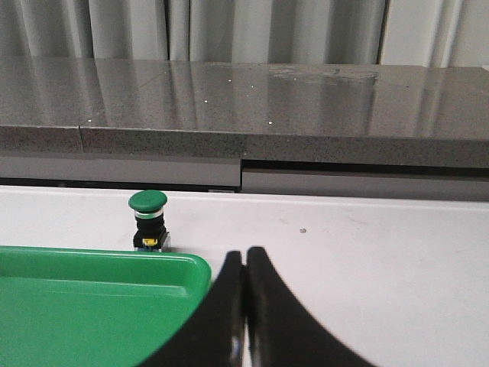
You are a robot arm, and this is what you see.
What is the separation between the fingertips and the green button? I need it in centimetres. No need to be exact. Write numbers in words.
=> Twenty-eight centimetres.
